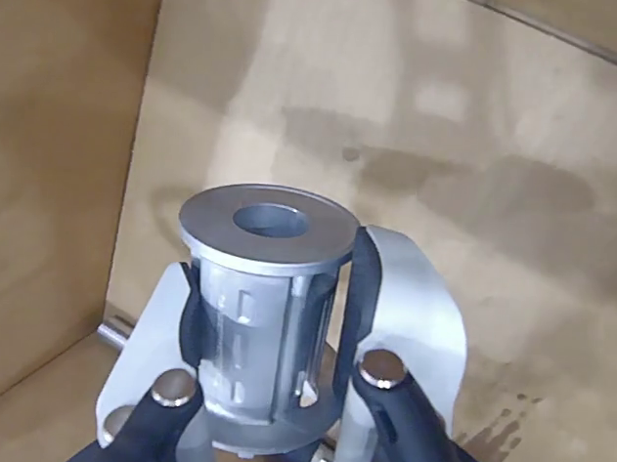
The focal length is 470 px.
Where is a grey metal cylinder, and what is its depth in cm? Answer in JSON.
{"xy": [269, 251], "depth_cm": 10.5}
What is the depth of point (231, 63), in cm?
18.9
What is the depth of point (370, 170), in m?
0.19
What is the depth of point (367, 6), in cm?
16.3
